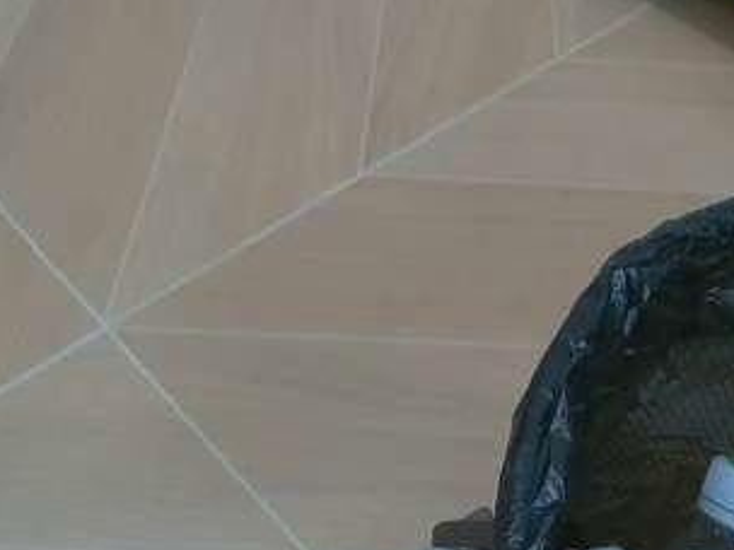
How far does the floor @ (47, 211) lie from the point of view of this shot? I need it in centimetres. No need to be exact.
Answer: Approximately 64 centimetres.
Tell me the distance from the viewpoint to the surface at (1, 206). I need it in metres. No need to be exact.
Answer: Approximately 0.65 metres.
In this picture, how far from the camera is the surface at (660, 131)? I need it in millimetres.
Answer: Approximately 682 millimetres.
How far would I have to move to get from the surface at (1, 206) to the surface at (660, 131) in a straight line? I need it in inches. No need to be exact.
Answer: Approximately 18 inches.
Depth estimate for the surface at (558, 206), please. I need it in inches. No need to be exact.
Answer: Approximately 25 inches.
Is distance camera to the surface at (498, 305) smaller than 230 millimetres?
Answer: No.
